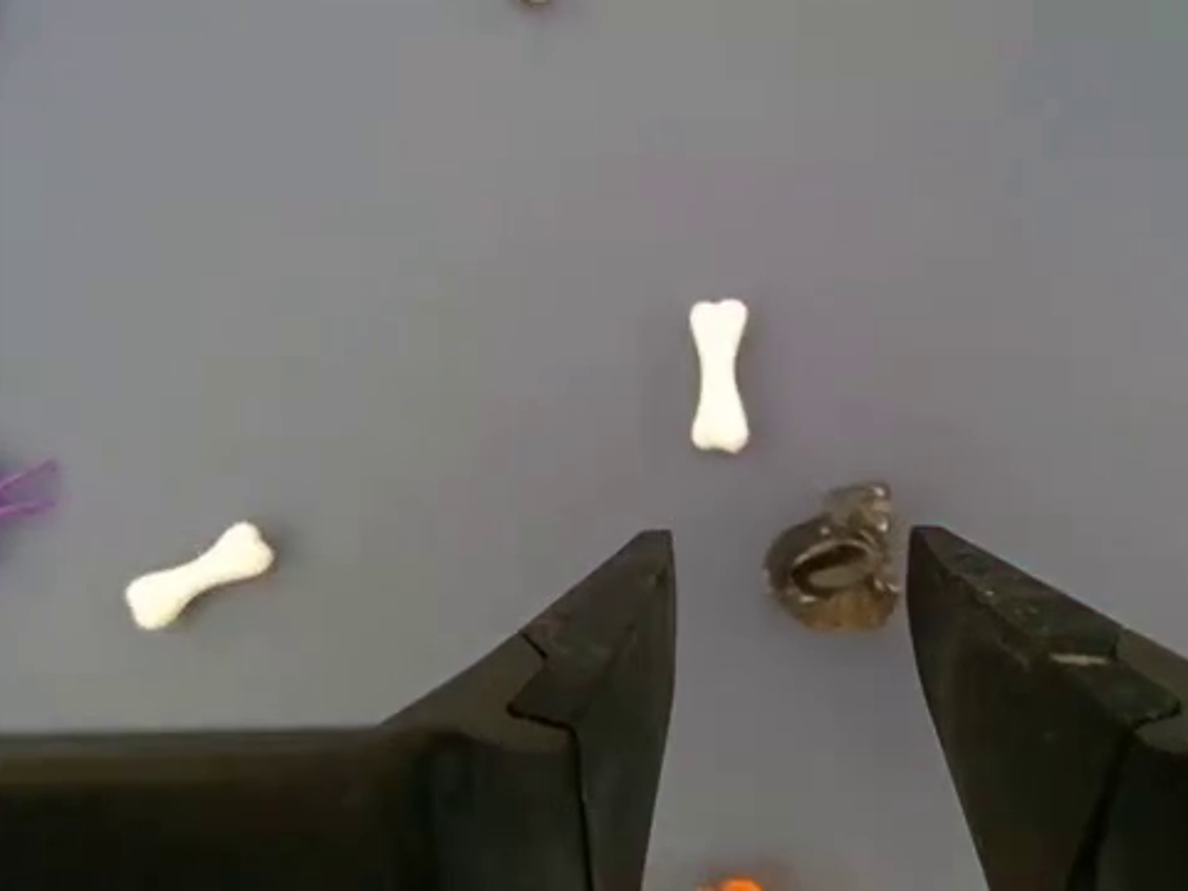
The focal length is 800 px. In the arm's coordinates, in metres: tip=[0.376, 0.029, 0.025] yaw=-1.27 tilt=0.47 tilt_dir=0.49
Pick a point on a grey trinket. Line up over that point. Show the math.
Grey trinket: pixel (832, 558)
Where the gripper would land: (790, 572)
Gap right in the picture ≈ 0.006 m
Gap up in the picture ≈ 0.002 m
Picture right, in the arm's axes = (cos(yaw), sin(yaw)) = (cos(-1.27), sin(-1.27)) = (0.296, -0.955)
Picture up, in the arm's axes = (-sin(yaw), cos(yaw)) = (0.955, 0.296)
Move = gap right * picture right + gap up * picture up = 0.006 * (0.296, -0.955) + 0.002 * (0.955, 0.296) = (0.004, -0.005) m
Goal = tip + move = (0.376, 0.029) + (0.004, -0.005) = (0.380, 0.024) m
Distance to move = sqrt(0.004^2 + (-0.005)^2) = 0.006 m
Lined up to begin with (within 0.02 m)? 0.006 < 0.02, so yes
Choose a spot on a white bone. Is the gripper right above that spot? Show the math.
White bone: pixel (716, 372)
Where the gripper would land: (790, 572)
Gap right in the picture ≈ -0.013 m
Gap up in the picture ≈ 0.033 m
Picture right, in the arm's axes = (cos(yaw), sin(yaw)) = (cos(-1.27), sin(-1.27)) = (0.296, -0.955)
Picture up, in the arm's axes = (-sin(yaw), cos(yaw)) = (0.955, 0.296)
Move = gap right * picture right + gap up * picture up = -0.013 * (0.296, -0.955) + 0.033 * (0.955, 0.296) = (0.028, 0.022) m
Goal = tip + move = (0.376, 0.029) + (0.028, 0.022) = (0.404, 0.051) m
Distance to move = sqrt(0.028^2 + 0.022^2) = 0.036 m
Lined up (within 0.02 m)? 0.036 >= 0.02, so no
